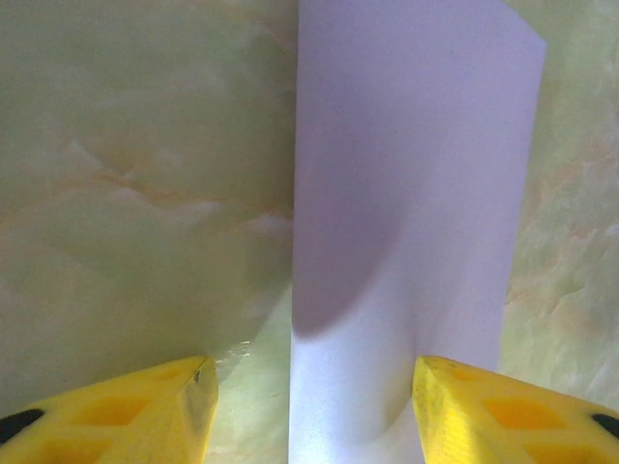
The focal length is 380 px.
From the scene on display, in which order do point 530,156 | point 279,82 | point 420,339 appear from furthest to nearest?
point 530,156
point 420,339
point 279,82

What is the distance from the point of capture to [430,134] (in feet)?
0.34

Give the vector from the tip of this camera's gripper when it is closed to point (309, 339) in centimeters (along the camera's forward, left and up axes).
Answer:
(0.8, 0.1, 0.1)

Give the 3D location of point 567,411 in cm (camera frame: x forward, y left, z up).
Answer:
(6.4, -4.4, -3.1)

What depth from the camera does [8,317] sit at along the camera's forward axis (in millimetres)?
71

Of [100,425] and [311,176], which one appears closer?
[100,425]

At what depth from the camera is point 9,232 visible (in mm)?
68

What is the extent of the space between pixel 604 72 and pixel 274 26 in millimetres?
143

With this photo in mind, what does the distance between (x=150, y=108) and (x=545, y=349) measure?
0.19 m

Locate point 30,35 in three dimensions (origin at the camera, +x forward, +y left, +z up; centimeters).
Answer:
(6.4, 4.7, 3.3)

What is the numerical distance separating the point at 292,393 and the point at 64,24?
10.1 centimetres

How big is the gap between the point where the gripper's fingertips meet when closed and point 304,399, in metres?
0.02

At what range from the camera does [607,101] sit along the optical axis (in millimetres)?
156

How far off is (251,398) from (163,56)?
0.09m

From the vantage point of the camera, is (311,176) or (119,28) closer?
(119,28)

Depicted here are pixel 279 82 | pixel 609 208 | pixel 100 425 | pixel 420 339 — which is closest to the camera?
pixel 100 425

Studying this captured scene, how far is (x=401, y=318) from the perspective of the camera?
0.365ft

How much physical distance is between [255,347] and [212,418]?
20 mm

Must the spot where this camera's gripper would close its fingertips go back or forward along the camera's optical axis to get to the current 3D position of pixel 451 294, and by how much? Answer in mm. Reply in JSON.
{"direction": "forward", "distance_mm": 29}

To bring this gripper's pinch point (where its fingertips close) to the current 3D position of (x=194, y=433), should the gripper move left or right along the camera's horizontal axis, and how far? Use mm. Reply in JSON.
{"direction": "left", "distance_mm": 25}

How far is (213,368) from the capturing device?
9.2 centimetres

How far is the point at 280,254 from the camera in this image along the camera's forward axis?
9.6 centimetres

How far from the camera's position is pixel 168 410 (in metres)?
0.07

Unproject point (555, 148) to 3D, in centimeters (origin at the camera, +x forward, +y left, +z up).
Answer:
(14.5, -9.5, 3.2)

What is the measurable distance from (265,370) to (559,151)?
13.7cm

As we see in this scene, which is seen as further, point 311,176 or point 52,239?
point 311,176

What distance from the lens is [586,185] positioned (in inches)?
6.37
